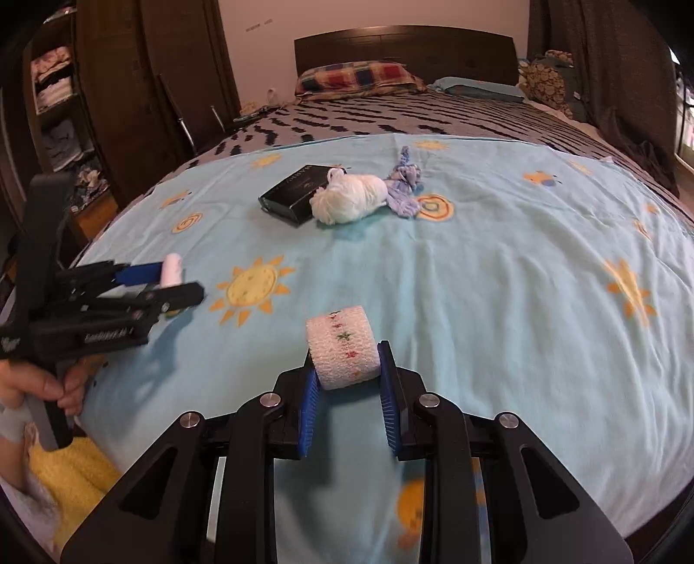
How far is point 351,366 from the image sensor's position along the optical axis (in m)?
0.10

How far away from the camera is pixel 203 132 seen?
49.93 inches

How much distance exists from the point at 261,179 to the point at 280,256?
21.5 cm

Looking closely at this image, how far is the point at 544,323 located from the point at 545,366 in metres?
0.03

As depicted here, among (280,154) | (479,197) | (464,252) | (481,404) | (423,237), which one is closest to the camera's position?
(481,404)

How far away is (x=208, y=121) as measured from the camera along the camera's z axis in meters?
1.31

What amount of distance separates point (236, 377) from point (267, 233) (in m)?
0.15

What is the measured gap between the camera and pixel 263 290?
180mm

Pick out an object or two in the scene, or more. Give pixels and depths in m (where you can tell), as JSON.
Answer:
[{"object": "white yarn ball", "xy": [347, 200], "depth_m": 0.187}, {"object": "yellow towel", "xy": [74, 473]}, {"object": "black box", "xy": [291, 193], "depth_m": 0.247}, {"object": "blue-purple rag", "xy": [406, 187], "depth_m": 0.244}]

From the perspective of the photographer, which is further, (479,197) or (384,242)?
(479,197)

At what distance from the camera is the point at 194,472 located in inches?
1.77

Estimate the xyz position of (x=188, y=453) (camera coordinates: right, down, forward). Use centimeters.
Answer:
(-3.9, 4.2, 4.8)

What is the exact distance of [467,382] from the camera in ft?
0.35

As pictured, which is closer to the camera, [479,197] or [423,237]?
[423,237]

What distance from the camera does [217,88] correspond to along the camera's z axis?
1349 millimetres

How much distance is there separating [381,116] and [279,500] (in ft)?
2.60

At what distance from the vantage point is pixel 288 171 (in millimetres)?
362

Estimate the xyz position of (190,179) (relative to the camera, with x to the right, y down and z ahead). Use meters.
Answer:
(-0.330, -0.225, 0.464)
